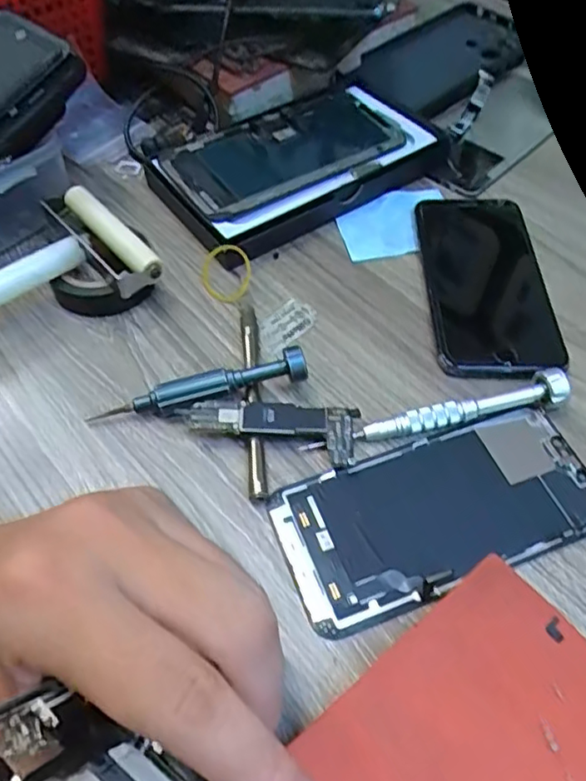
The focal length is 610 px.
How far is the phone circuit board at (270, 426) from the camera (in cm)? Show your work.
Edges: (181, 416), (354, 430)
Physical size across the line of sight ~ 7.9 cm
Size in the image = sqrt((354 - 181)**2 + (430 - 416)**2) = 174 px
Depth = focal length * physical size / size in the image = 610 * 7.9 / 174 = 27.7 cm
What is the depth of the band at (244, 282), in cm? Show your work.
Edges: (226, 244), (226, 304)
Physical size across the line of sight ~ 3.3 cm
Size in the image = 304 - 244 = 60 px
Depth = focal length * physical size / size in the image = 610 * 3.3 / 60 = 33.5 cm
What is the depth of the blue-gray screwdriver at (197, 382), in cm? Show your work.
Edges: (88, 418), (307, 369)
Physical size across the line of sight ~ 10.6 cm
Size in the image = sqrt((307 - 88)**2 + (418 - 369)**2) = 224 px
Depth = focal length * physical size / size in the image = 610 * 10.6 / 224 = 28.9 cm
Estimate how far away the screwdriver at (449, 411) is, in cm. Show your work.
Edges: (357, 440), (569, 380)
Physical size across the line of sight ~ 10.4 cm
Size in the image = sqrt((569 - 357)**2 + (440 - 380)**2) = 220 px
Depth = focal length * physical size / size in the image = 610 * 10.4 / 220 = 28.8 cm
